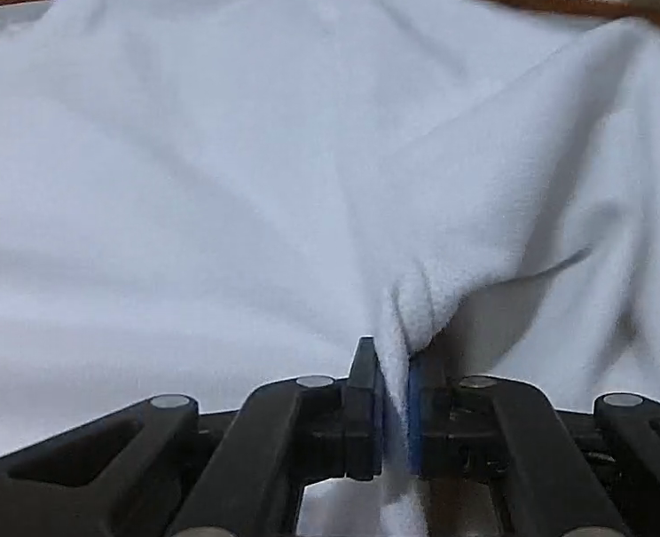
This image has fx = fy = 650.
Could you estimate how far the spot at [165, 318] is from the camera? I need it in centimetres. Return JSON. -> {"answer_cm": 16.4}
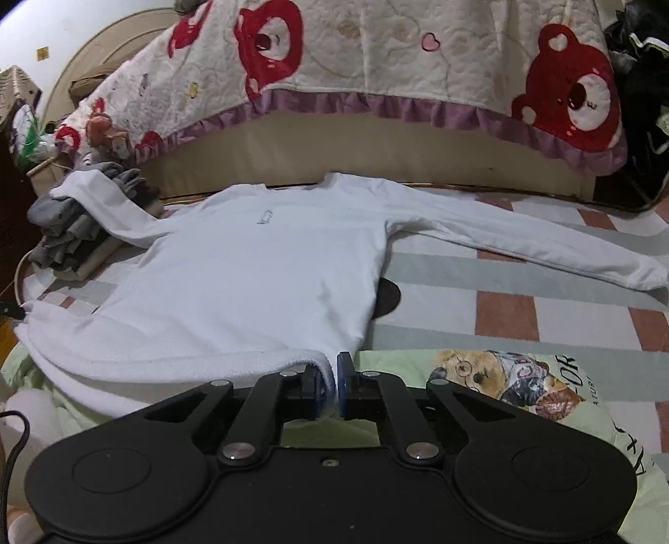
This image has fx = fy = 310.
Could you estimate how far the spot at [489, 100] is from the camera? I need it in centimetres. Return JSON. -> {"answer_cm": 37.3}
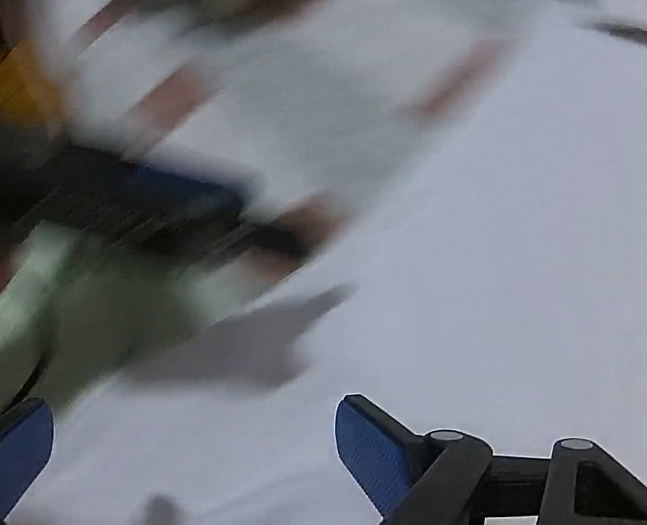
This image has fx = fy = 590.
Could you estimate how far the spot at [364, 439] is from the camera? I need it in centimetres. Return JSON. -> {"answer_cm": 12.2}
